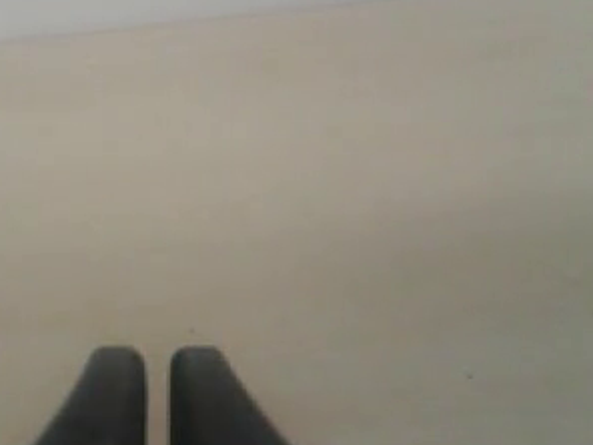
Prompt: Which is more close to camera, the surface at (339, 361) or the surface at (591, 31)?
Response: the surface at (339, 361)

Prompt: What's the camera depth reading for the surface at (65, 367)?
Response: 38.9 centimeters

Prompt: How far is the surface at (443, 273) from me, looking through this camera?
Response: 43.8 centimeters

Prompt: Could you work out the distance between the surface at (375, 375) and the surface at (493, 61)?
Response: 28.0 centimeters

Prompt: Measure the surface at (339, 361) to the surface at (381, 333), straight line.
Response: 2.4 centimeters

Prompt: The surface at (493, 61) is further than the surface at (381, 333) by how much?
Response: 19.9 centimeters

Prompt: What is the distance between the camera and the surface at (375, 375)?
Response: 38.7 centimeters

